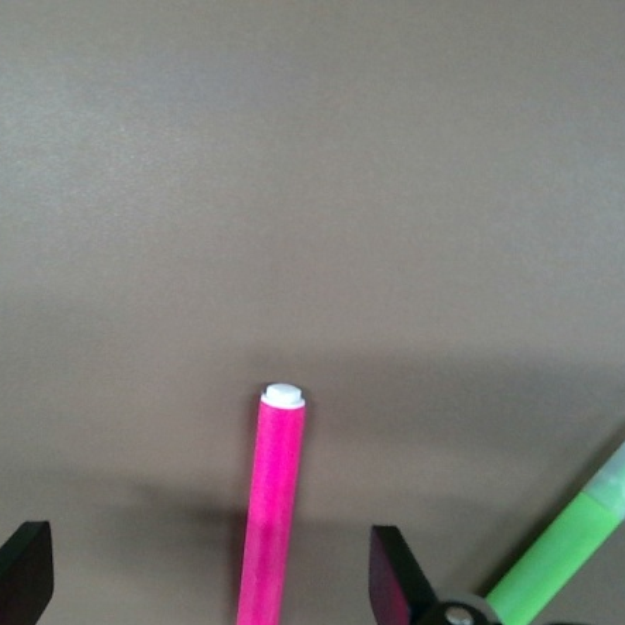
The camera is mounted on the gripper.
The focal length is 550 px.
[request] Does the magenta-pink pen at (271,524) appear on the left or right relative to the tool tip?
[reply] Right.
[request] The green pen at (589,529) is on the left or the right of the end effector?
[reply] Right.
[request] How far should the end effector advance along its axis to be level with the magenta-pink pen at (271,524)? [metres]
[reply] 0.026 m.
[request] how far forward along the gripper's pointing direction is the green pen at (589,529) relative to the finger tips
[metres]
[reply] 0.022 m.
